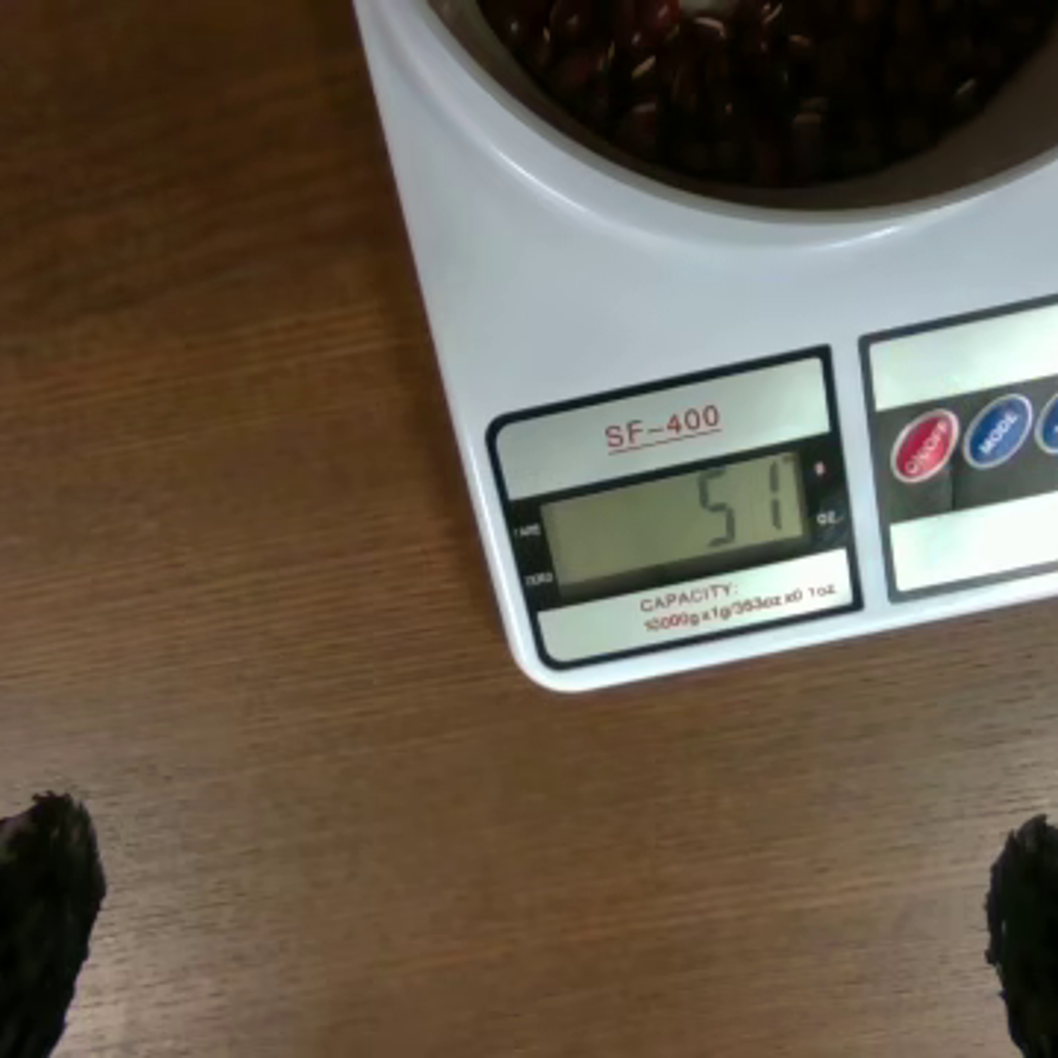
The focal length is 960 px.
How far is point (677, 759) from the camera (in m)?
0.222
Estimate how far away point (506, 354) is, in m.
0.183
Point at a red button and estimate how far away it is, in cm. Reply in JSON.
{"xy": [930, 439], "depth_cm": 18.8}
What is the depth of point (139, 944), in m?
0.235
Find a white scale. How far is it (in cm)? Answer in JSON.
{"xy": [833, 430], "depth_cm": 18.8}
